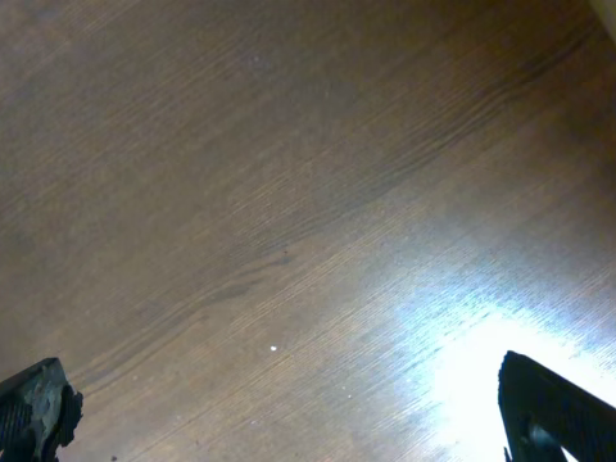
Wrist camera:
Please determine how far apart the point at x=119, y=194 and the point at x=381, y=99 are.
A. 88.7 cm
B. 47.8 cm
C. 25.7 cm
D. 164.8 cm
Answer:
C
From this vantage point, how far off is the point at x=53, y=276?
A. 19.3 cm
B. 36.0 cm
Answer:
B
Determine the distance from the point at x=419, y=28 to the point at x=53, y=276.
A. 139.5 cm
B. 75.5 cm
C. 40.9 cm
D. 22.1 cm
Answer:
C
